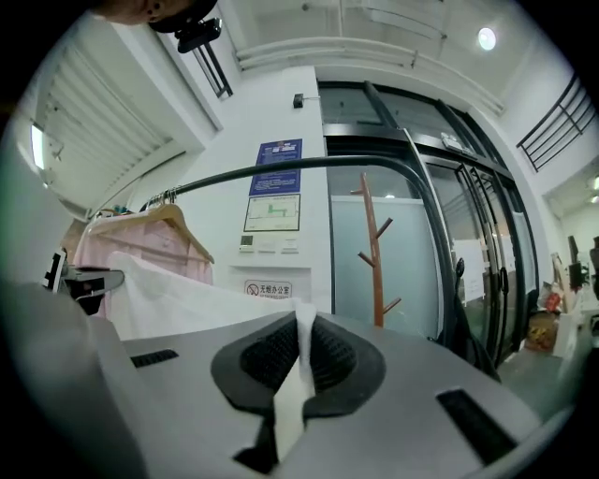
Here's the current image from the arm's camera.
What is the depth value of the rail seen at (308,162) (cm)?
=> Seen from the camera, the rail seen at (308,162) lies at a depth of 31.3 cm.
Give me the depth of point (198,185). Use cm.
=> In this image, the depth of point (198,185) is roughly 35.6 cm.
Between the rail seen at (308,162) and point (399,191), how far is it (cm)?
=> Point (399,191) and the rail seen at (308,162) sit about 127.5 cm from each other.
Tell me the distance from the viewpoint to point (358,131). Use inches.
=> In camera coordinates, point (358,131) has a depth of 45.7 in.
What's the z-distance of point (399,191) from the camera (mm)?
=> Point (399,191) lies at roughly 1168 mm from the camera.
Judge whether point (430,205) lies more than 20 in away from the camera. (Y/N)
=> N
